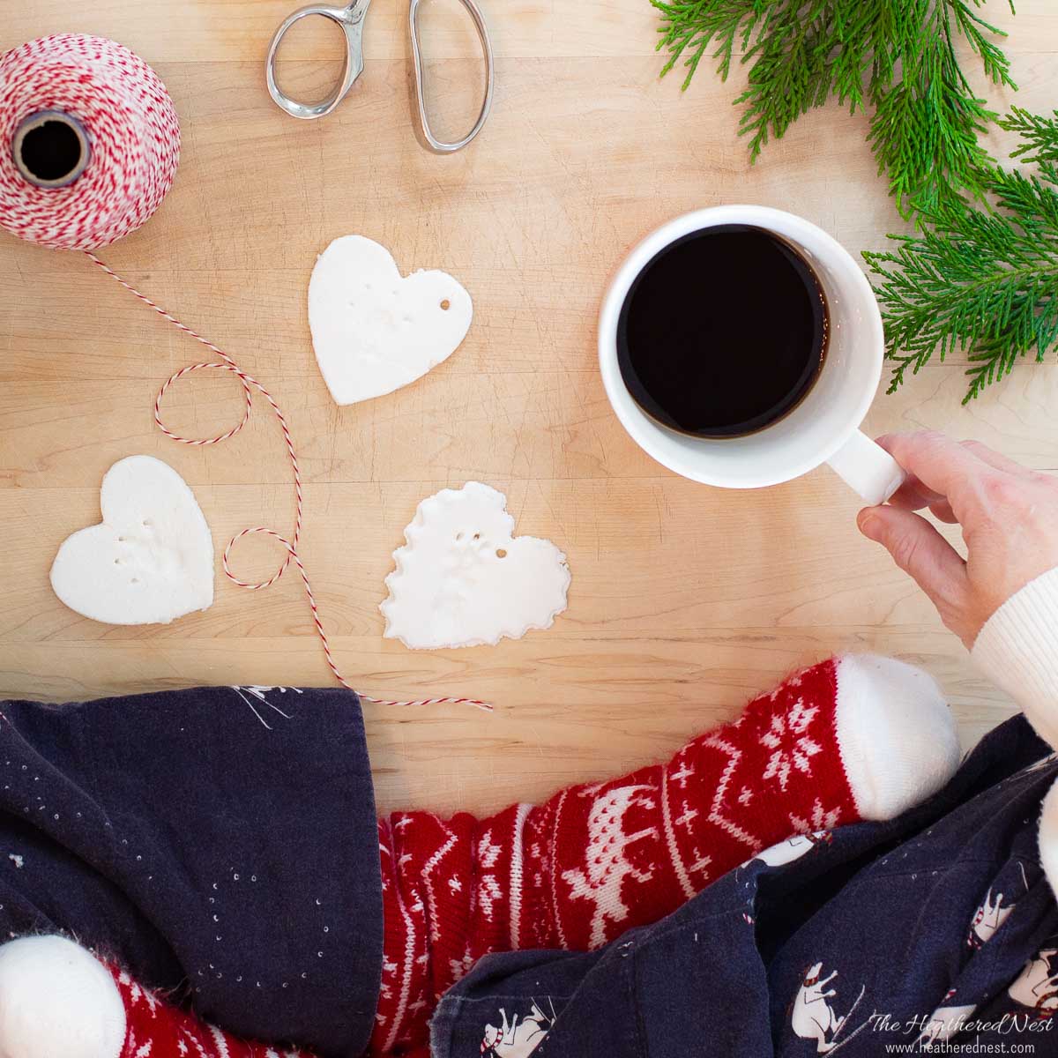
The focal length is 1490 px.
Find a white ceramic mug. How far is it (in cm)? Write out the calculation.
Location: (819, 404)
Edge pixels: (647, 237), (887, 497)
Span in the image = √((887 − 647)² + (497 − 237)²) = 354 px
True span ≈ 11.2 cm
Distance = focal length × true span / span in the image = 1490 × 11.2 / 354 = 47.1 cm
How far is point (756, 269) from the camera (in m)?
0.496
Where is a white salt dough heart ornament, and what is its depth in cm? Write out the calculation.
Location: (470, 575)
Edge pixels: (387, 585), (565, 562)
Span in the image = √((565 − 387)² + (585 − 562)²) = 179 px
True span ≈ 6.6 cm
Distance = focal length × true span / span in the image = 1490 × 6.6 / 179 = 54.9 cm
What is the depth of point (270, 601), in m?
0.547
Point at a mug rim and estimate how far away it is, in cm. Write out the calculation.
Location: (649, 425)
Edge pixels: (720, 487), (740, 205)
Span in the image = √((740 − 720)² + (487 − 205)²) = 283 px
True span ≈ 8.8 cm
Distance = focal length × true span / span in the image = 1490 × 8.8 / 283 = 46.3 cm
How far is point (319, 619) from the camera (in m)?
0.549
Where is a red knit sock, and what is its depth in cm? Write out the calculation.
Location: (651, 830)
Edge pixels: (384, 949), (942, 704)
Span in the image = √((942 − 384)² + (949 − 704)²) = 609 px
True span ≈ 22.5 cm
Distance = focal length × true span / span in the image = 1490 × 22.5 / 609 = 55.0 cm
